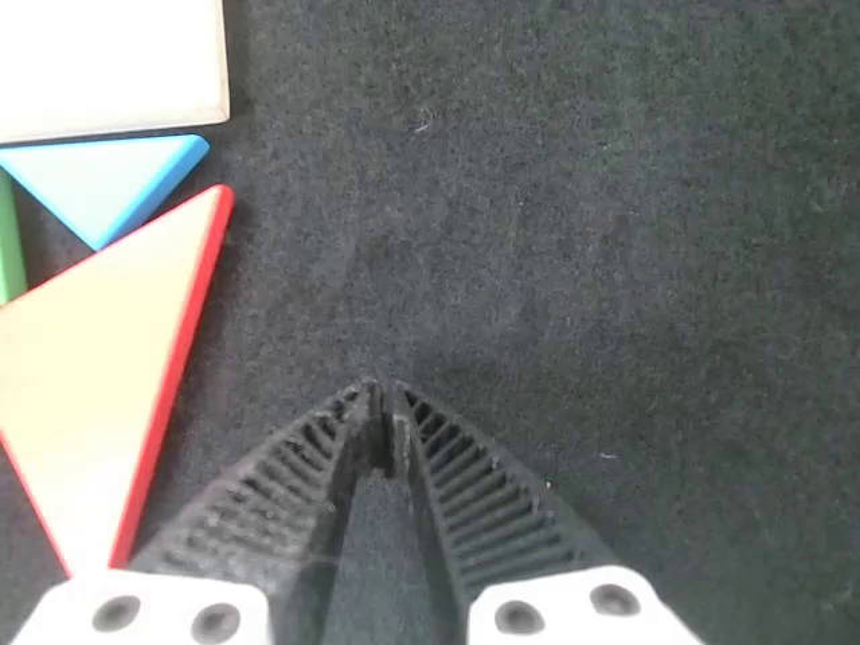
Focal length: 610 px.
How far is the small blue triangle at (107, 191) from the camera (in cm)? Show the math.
Actual span ≈ 2.3 cm
Endpoints: (103, 140), (111, 240)
Apparent span = √((111 - 103)² + (240 - 140)²) = 100 px
Depth = focal length × actual span / apparent span = 610 × 2.3 / 100 = 14.0 cm
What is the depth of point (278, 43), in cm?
14.1
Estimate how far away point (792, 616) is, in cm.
13.0
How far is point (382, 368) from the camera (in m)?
0.135
